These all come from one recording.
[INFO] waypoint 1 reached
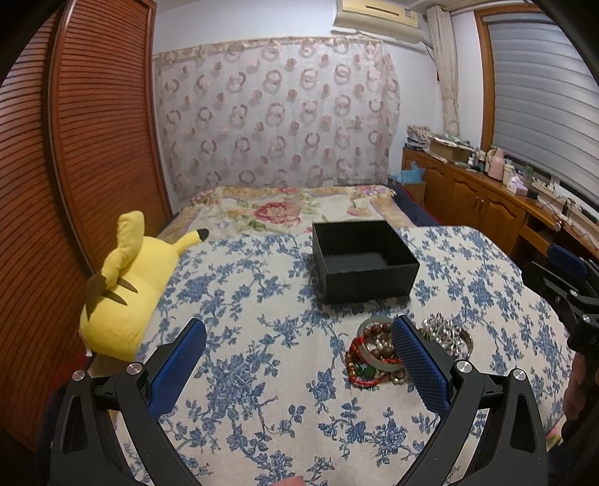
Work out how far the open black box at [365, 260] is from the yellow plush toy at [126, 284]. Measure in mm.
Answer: 560 mm.
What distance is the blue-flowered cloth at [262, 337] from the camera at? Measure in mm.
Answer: 261 mm.
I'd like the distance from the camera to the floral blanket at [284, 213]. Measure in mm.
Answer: 1222 mm.
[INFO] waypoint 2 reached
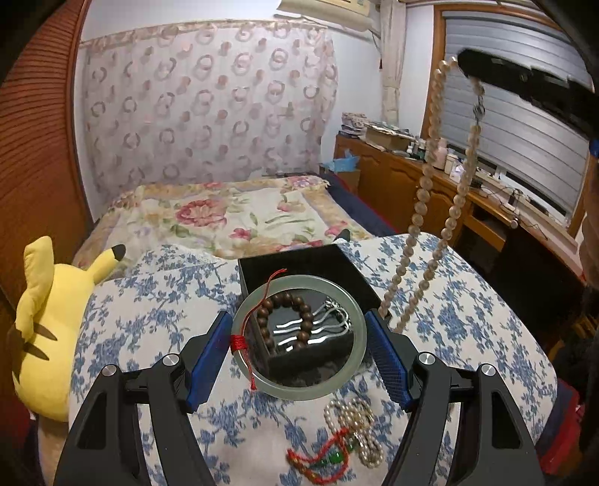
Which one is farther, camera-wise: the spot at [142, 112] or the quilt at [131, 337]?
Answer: The spot at [142, 112].
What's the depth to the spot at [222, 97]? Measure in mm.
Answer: 1514 mm.
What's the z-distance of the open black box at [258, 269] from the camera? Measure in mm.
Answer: 272 mm.
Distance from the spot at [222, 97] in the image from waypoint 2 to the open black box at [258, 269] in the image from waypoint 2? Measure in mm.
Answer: 1908 mm.
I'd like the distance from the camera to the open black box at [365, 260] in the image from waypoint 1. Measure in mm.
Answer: 377 mm.
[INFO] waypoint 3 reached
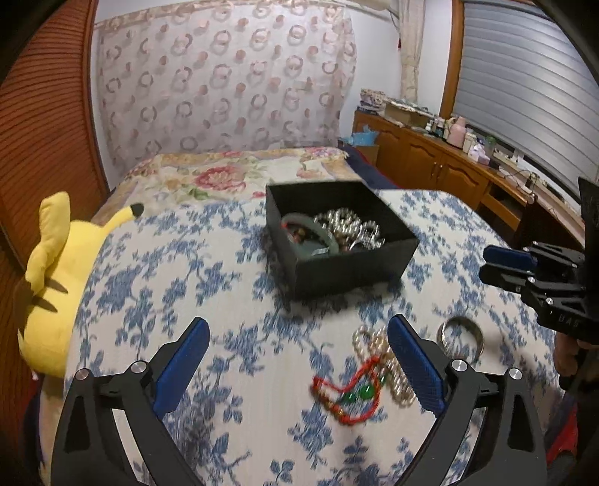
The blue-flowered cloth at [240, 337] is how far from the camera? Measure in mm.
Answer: 181 mm.
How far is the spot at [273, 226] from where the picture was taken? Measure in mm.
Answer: 243 mm.
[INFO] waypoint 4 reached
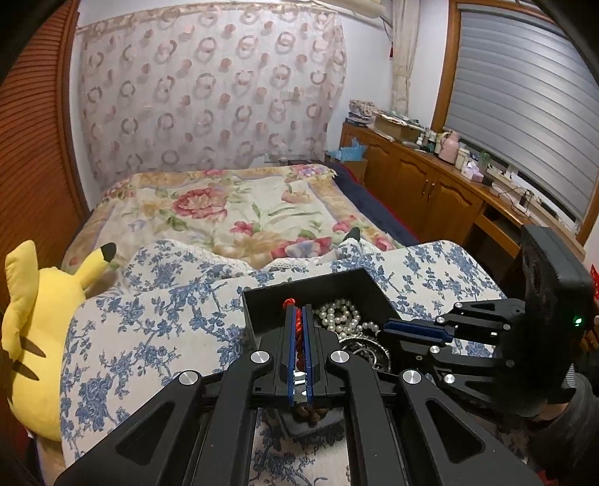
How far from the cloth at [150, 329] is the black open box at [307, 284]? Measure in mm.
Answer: 180 mm.
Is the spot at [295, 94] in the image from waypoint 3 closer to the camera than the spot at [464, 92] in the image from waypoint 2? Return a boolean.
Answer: False
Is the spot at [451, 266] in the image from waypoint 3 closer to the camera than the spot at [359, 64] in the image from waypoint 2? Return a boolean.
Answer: True
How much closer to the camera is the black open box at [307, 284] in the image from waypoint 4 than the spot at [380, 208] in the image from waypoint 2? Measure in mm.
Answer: 1552 mm.
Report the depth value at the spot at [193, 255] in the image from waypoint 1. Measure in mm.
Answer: 408 mm.
